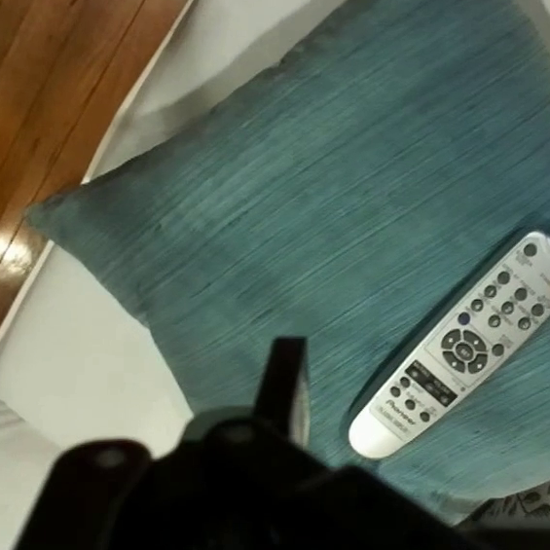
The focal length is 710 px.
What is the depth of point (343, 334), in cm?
42.3
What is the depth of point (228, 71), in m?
0.517
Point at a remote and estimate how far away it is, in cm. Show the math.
Location: (519, 290)
Edge pixels: (434, 323), (488, 377)
Span in pixels = sqrt((488 - 434)^2 + (377 - 323)^2) = 76 px
Physical span ≈ 4.6 cm
Distance = focal length * physical span / span in pixels = 710 * 4.6 / 76 = 43.0 cm
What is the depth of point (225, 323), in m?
0.438
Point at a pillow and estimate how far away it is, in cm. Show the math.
Location: (303, 222)
Edge pixels: (264, 72), (548, 476)
Span in pixels = sqrt((548 - 264)^2 + (476 - 72)^2) = 494 px
Physical span ≈ 30.1 cm
Distance = focal length * physical span / span in pixels = 710 * 30.1 / 494 = 43.3 cm
